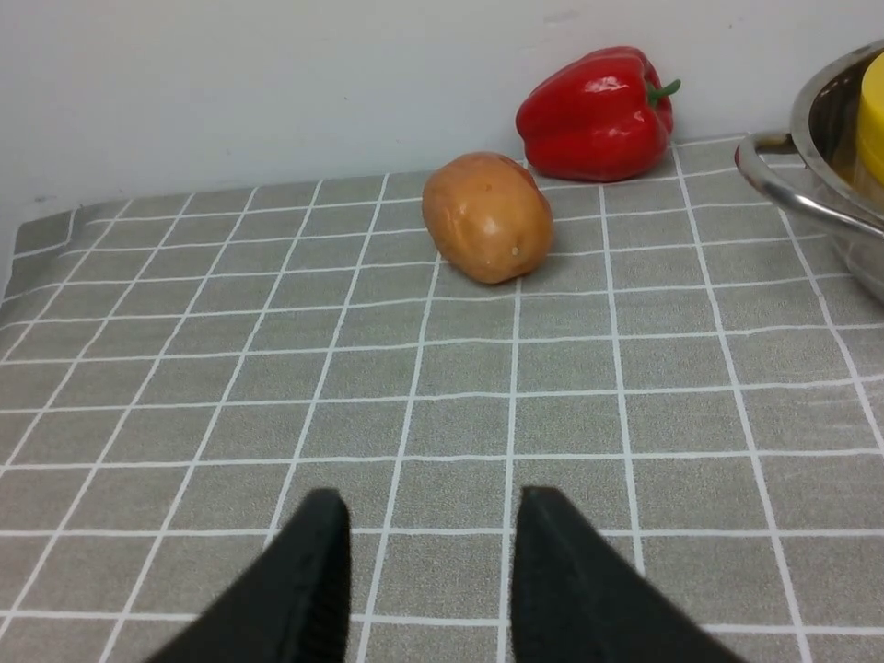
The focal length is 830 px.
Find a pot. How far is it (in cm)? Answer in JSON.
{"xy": [880, 249], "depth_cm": 32.8}
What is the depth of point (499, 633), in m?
0.28
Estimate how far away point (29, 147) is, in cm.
59.2
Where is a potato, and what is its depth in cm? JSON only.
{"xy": [488, 216], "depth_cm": 41.0}
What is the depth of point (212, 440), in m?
0.38
